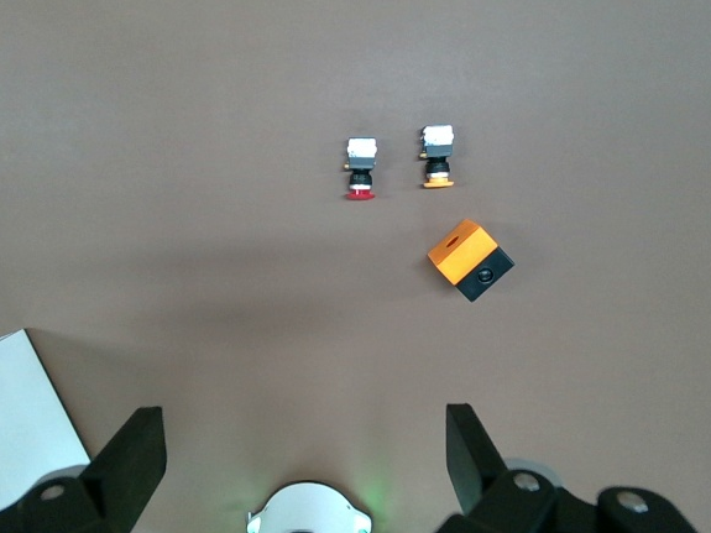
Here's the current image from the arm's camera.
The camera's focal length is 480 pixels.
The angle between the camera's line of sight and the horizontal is 76°.
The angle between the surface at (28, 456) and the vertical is 3°.
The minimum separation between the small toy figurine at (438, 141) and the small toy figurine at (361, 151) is 6 cm.
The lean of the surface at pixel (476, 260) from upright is 89°.
